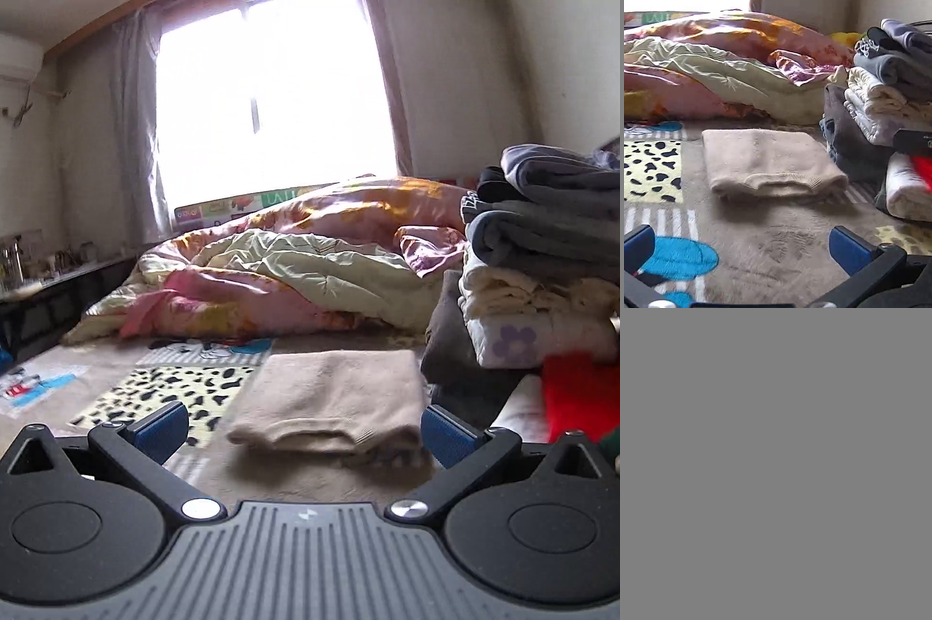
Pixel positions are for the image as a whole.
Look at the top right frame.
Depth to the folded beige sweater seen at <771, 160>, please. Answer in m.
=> 0.532
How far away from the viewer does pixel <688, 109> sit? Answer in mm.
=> 756
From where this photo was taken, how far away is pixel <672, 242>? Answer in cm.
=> 32.4
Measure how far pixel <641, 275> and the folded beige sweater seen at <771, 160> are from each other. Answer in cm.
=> 33.1
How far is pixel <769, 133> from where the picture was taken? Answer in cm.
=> 61.5
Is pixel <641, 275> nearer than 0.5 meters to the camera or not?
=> Yes
